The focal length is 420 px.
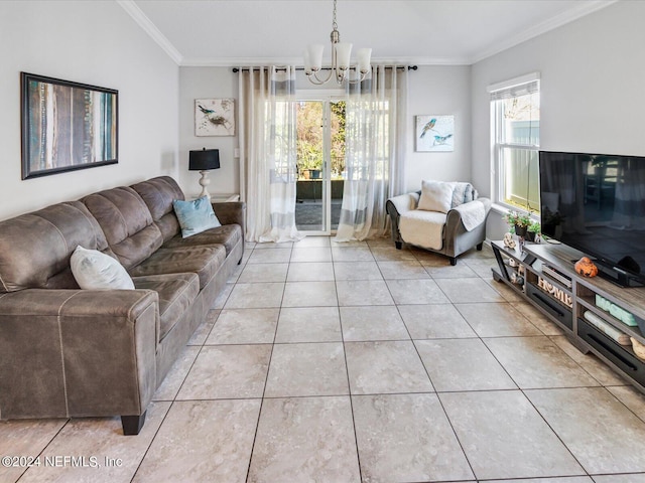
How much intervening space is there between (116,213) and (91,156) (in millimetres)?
604

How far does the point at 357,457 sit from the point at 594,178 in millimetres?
2379

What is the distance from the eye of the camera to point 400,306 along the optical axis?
3.56 meters

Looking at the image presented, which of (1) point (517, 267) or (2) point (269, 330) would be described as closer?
(2) point (269, 330)

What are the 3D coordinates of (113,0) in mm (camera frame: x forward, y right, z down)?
(3672, -1814, -2094)

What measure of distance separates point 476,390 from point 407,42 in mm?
4231

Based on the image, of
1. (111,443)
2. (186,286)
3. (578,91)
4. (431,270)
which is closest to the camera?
(111,443)

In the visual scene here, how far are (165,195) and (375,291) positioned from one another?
2.28 metres

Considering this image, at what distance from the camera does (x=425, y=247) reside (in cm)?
503

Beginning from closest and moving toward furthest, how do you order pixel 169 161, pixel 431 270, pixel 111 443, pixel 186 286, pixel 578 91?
pixel 111 443
pixel 186 286
pixel 578 91
pixel 431 270
pixel 169 161

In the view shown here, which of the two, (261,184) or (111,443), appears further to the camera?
(261,184)

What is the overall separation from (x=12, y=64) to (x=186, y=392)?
217 centimetres

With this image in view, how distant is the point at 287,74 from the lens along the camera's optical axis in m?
5.74

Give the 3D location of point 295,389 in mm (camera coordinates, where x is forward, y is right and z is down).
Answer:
(2355, -149, 827)

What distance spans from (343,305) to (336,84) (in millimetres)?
3564

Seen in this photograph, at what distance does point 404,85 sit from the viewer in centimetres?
584

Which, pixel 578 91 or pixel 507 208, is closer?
pixel 578 91

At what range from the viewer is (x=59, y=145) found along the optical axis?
296cm

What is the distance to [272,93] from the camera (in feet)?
18.9

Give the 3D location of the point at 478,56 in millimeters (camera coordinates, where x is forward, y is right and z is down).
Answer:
(5598, 2060, -2446)

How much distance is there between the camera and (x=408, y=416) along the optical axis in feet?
6.93

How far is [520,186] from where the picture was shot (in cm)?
494

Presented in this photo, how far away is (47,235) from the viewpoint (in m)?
2.29
